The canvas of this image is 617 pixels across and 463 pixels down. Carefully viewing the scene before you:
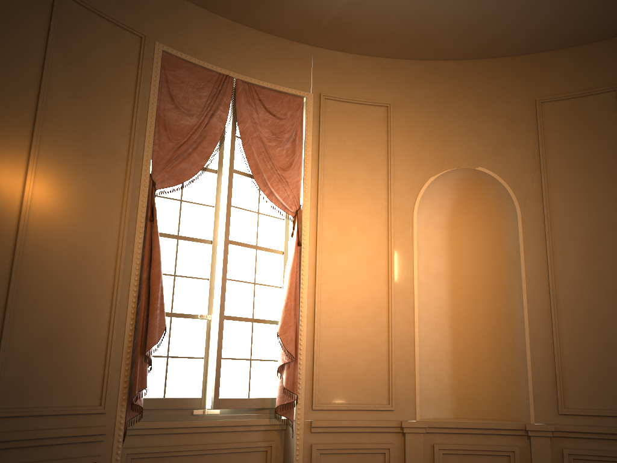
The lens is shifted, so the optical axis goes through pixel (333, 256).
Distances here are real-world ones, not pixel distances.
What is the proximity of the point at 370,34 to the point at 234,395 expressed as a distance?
3358mm

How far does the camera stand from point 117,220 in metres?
3.76

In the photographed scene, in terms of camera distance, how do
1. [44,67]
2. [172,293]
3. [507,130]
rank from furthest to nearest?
[507,130], [172,293], [44,67]

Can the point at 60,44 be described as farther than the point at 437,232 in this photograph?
No

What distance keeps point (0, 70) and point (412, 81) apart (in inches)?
135

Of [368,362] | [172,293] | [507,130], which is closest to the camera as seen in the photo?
[172,293]

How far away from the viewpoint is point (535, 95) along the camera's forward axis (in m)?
4.98

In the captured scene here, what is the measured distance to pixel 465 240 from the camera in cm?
525

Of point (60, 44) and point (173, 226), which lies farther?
point (173, 226)

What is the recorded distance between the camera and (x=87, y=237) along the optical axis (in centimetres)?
358

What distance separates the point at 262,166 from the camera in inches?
178

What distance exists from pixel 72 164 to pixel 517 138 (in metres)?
3.73

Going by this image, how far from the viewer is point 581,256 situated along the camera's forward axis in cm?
455

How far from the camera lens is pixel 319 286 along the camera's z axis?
453cm

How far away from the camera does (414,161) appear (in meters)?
4.98

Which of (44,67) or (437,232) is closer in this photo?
(44,67)

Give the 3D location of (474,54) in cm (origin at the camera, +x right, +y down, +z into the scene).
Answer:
(135, -193, 511)

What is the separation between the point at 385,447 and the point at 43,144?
3357mm

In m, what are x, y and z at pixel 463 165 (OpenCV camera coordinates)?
(1.21, -0.84, 4.96)

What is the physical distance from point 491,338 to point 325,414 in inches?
68.0

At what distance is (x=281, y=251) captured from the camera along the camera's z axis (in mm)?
4735

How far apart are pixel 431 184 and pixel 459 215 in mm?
511

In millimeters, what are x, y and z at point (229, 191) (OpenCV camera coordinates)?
(-867, -540, 4458)
